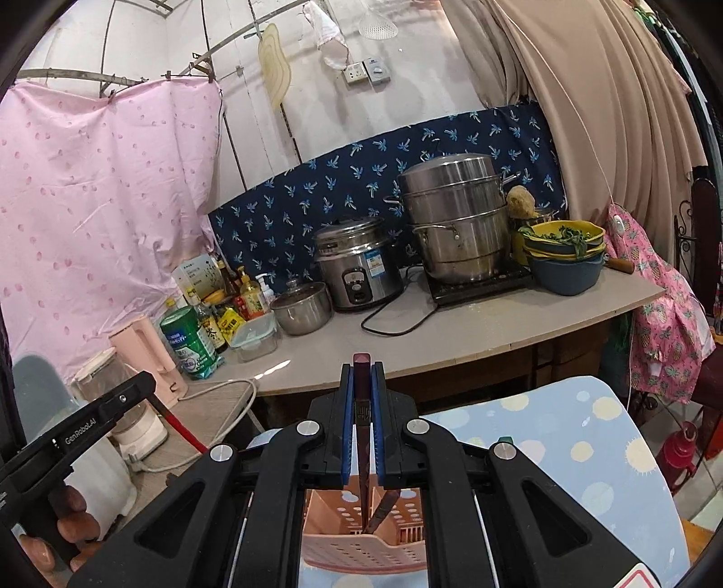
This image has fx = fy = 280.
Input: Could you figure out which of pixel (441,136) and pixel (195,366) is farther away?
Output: pixel (441,136)
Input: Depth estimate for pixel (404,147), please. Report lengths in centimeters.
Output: 88.0
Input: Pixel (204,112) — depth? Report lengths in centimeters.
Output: 86.2
